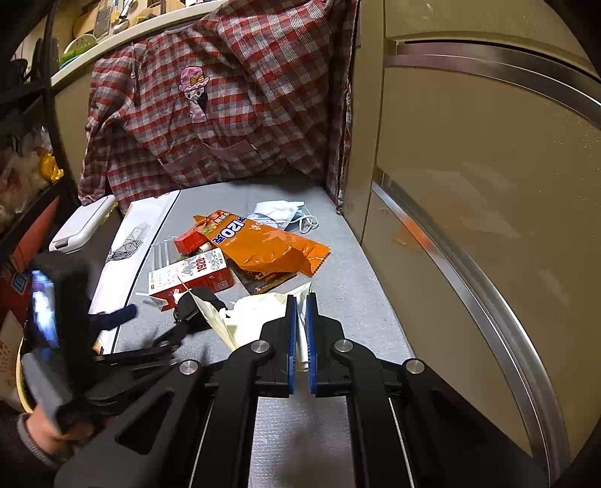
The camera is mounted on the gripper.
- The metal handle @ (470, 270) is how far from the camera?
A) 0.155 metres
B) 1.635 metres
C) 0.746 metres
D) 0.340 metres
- A)
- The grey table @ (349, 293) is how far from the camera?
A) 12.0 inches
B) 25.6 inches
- A)
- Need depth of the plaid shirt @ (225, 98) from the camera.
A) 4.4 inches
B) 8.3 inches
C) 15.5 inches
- C)
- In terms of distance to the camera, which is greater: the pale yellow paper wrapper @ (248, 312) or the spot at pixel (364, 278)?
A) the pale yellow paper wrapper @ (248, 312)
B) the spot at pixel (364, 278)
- B)
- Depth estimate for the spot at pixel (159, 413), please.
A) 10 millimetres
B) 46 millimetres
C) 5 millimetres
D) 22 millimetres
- B)
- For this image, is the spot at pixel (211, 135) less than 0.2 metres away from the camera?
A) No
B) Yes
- A)
